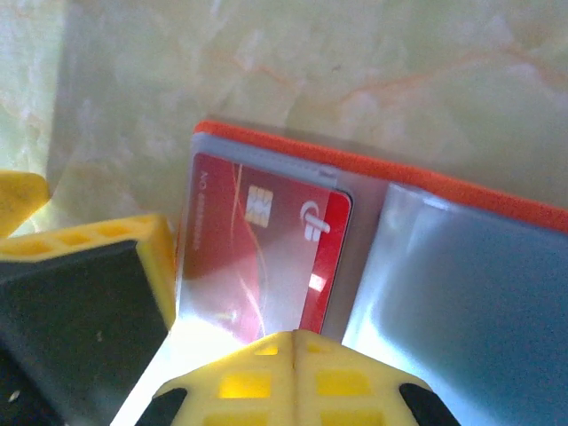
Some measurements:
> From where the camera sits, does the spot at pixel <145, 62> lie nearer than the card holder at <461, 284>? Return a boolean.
false
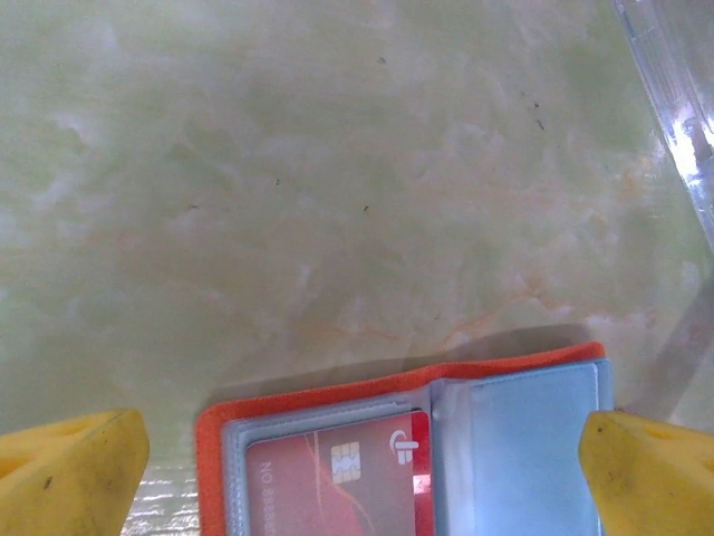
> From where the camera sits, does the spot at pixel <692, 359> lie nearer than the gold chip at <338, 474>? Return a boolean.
false
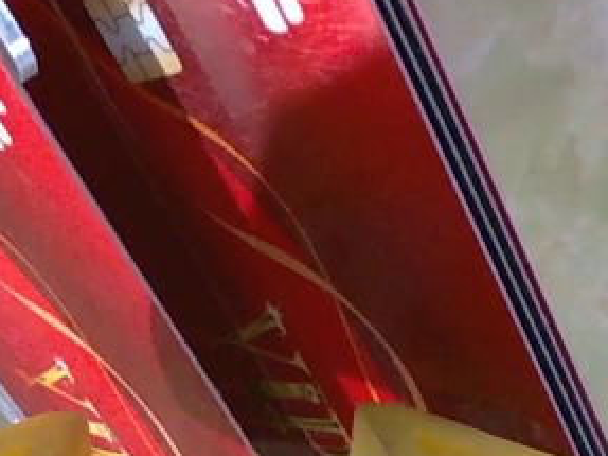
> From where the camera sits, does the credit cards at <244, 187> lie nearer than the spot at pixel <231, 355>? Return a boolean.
true
